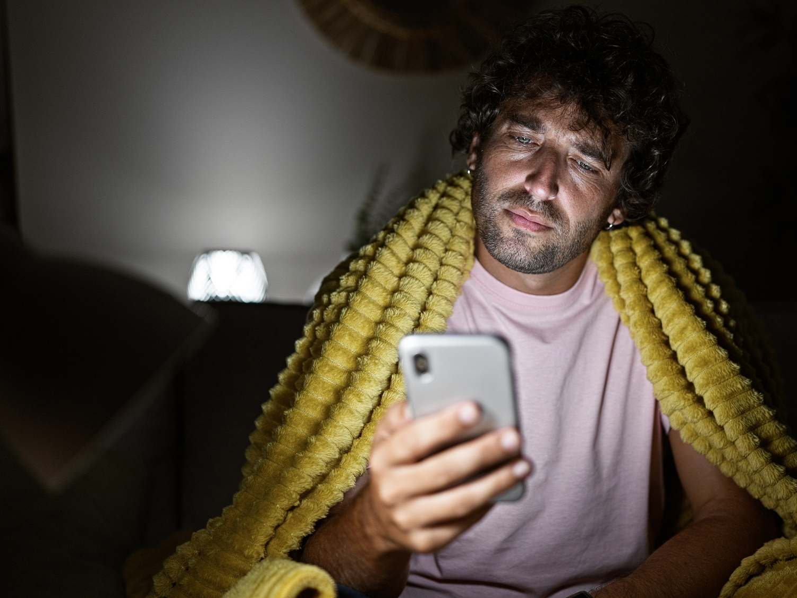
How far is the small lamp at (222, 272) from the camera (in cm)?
255.9
